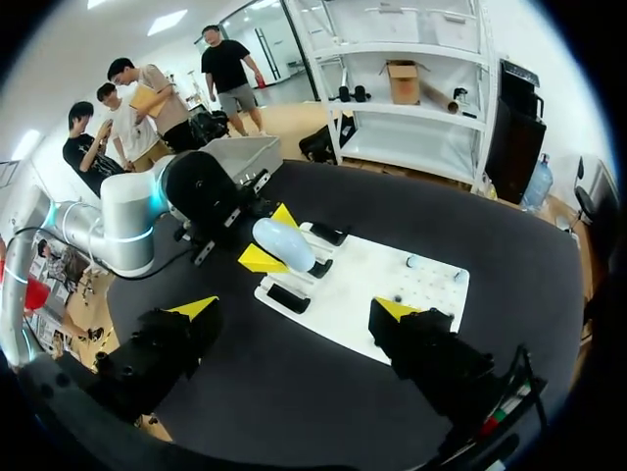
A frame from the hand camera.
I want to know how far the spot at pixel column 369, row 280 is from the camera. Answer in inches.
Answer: 10.8
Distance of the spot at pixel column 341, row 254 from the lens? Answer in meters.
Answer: 0.313
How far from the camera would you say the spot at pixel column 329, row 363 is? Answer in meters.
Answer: 0.219
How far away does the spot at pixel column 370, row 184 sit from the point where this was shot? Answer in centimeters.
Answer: 39.8
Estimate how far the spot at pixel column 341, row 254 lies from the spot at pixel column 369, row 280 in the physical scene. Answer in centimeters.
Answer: 6.1
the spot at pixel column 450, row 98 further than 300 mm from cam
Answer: Yes
